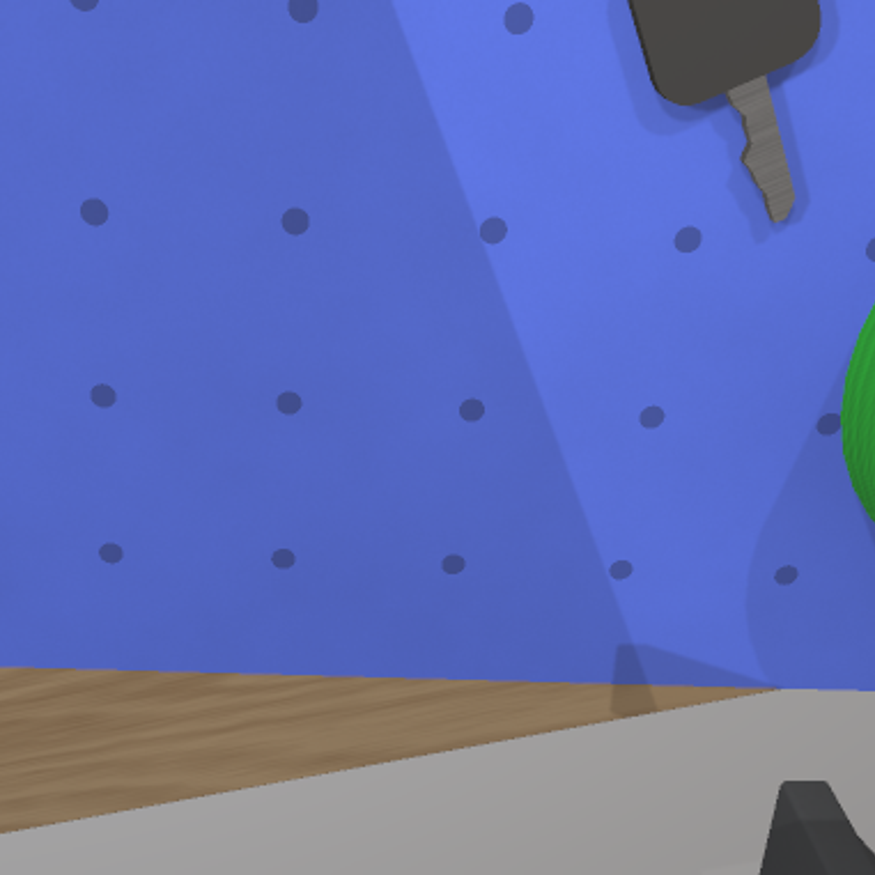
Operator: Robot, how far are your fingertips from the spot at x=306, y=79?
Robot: It measures 120 millimeters.
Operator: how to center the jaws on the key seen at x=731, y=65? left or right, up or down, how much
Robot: Jog 65 millimeters to the right and 83 millimeters up.
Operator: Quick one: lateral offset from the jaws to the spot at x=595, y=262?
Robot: Estimate: 47 millimeters to the right.
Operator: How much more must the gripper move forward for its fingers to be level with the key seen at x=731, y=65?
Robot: 87 millimeters in the pointing direction.
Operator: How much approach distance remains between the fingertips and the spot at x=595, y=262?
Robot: Estimated 90 millimeters.
